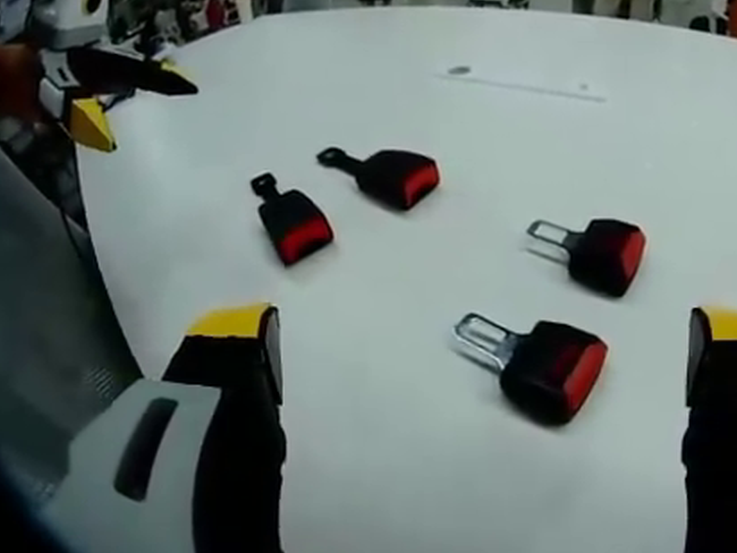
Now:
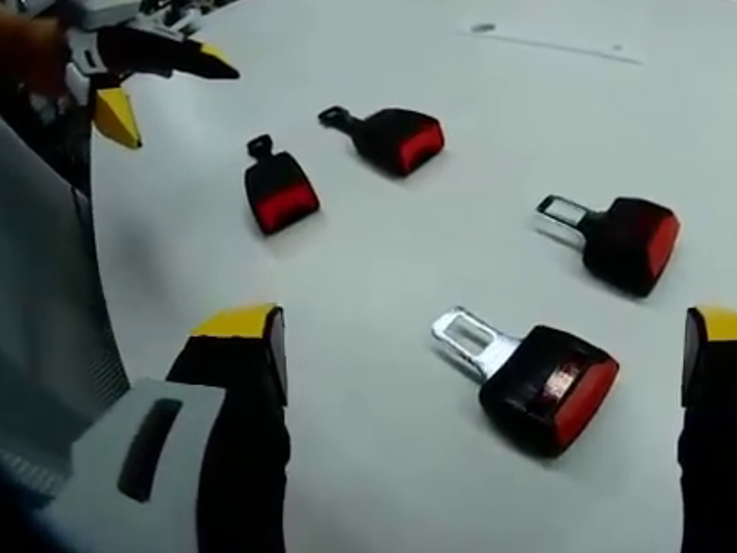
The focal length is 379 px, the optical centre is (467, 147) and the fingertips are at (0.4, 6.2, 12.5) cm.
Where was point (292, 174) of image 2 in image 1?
[307, 210]
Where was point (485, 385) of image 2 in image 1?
[503, 373]
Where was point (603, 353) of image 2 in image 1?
[595, 337]
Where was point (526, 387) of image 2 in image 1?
[537, 368]
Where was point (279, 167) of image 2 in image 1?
[292, 204]
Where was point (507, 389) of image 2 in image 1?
[522, 371]
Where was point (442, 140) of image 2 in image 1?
[438, 178]
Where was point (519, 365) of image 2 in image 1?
[529, 354]
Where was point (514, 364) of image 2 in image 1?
[524, 353]
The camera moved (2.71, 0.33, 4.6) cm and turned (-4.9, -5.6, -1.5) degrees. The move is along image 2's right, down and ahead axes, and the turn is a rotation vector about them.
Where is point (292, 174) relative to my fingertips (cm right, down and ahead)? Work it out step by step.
In image 1: (307, 210)
Lens distortion: small
Corrected for the turn = (307, 210) rotated by (4.9, 5.6, 1.5) degrees = (349, 172)
Parallax in x = 349 - 292 = 57 px
Pixels from centre = 349 - 467 = -118 px
Depth = (focal length * move right - pixels from centre * move ahead) / parallax = (379 * 2.71 - (-118) * 4.6) / 57 = (1027.09 - (-542.8)) / 57 = 1569.89 / 57 = 27.5 cm
Right of the camera ~ -13.7 cm
Down from the camera ~ 2.1 cm
From the fingertips = (right, down, depth) - fingertips = (-13.7, 2.1, 27.5) - (0.4, 6.2, 12.5) = (-14.1, -4.1, 15.0) cm
Would closing now pinch that exact spot? no
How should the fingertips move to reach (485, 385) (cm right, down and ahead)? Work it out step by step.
In image 1: (503, 373)
Lens distortion: large, but it mostly cancels out here
Corrected for the turn = (503, 373) rotated by (4.9, 5.6, 1.5) degrees = (533, 335)
Parallax in y = 335 - 385 = -50 px
Pixels from centre = 335 - 147 = 188 px
Depth = (focal length * move down - pixels from centre * move ahead) / parallax = (379 * 0.33 - 188 * 4.6) / (-50) = (125.07 - 864.8) / (-50) = -739.73 / (-50) = 14.8 cm
Right of the camera ~ 0.8 cm
Down from the camera ~ 10.8 cm
From the fingertips = (right, down, depth) - fingertips = (0.8, 10.8, 14.8) - (0.4, 6.2, 12.5) = (0.4, 4.6, 2.3) cm
Would closing now pinch that exact spot? no
